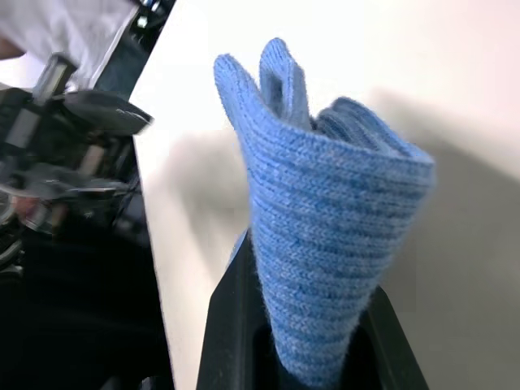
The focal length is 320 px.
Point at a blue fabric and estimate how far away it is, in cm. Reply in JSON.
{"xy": [324, 236], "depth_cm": 5.0}
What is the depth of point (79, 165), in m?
0.195
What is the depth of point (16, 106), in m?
0.175
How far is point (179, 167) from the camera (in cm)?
29.6
